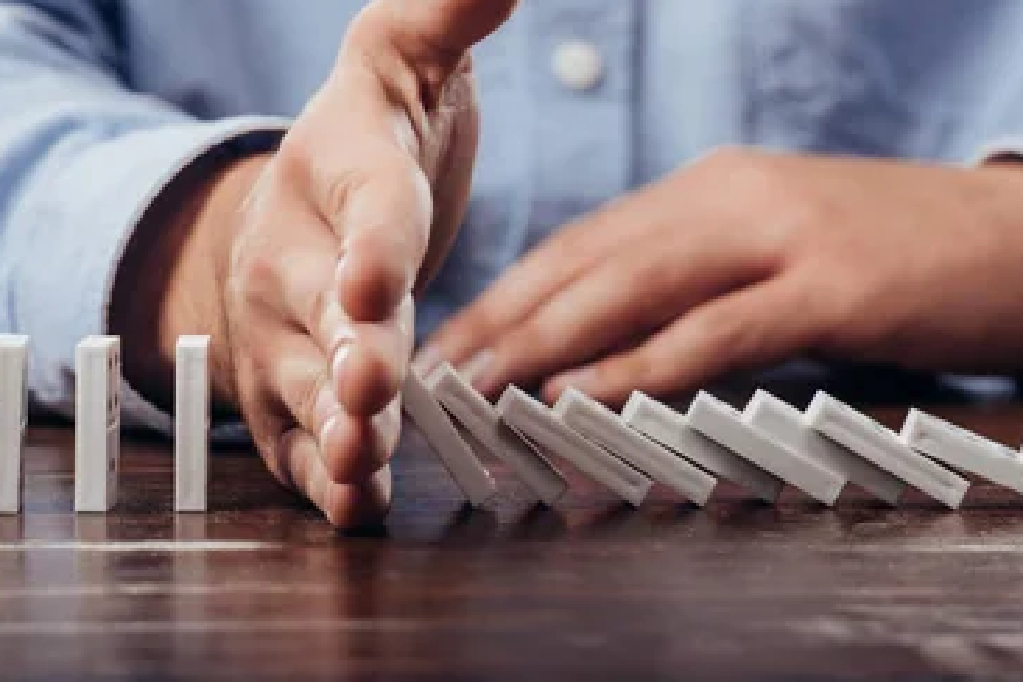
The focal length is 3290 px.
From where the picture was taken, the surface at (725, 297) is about 113 cm away.
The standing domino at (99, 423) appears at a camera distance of 85 cm.
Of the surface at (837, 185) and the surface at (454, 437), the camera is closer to the surface at (454, 437).
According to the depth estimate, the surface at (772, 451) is 86 cm from the camera.
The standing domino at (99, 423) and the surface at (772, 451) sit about 17 cm from each other.
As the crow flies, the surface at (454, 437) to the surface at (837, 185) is 36 cm.
